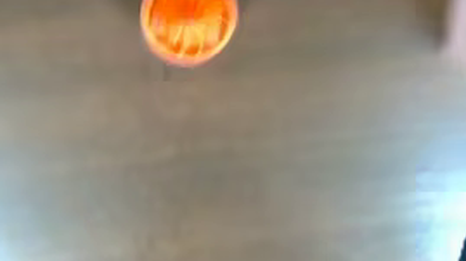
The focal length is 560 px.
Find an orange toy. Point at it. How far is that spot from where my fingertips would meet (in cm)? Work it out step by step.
Where the fingertips would meet: pixel (191, 260), depth ≈ 9.5 cm
Orange toy: pixel (187, 7), depth ≈ 28.3 cm
Forward = object depth − fingertip depth = 28.3 − 9.5 = 18.8 cm
Right of the fingertips ≈ -0.3 cm
Down from the fingertips ≈ -6.1 cm
Distance = √(forward² + right² + down²) = √(18.8² + (-0.3)² + (-6.1)²) = 19.8 cm
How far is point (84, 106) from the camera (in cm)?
33.2
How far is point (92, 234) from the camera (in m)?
0.364
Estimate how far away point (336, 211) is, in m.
0.359
